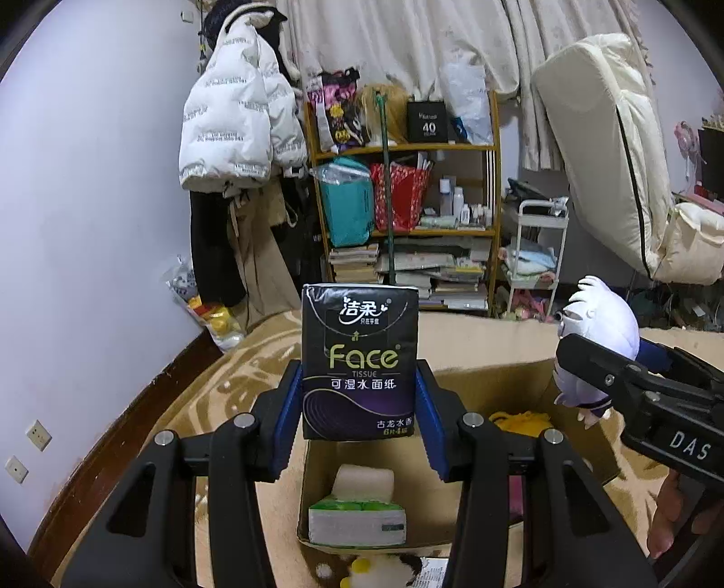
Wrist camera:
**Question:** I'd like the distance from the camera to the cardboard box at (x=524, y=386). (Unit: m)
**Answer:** In this image, the depth of the cardboard box at (x=524, y=386) is roughly 0.239m.

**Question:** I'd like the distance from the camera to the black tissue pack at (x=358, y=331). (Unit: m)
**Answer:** In this image, the depth of the black tissue pack at (x=358, y=331) is roughly 0.104m.

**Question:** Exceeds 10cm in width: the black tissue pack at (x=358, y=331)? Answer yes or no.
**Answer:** No

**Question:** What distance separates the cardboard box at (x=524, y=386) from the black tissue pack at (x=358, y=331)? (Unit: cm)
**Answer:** distance from the cardboard box at (x=524, y=386) to the black tissue pack at (x=358, y=331) is roughly 23.2cm

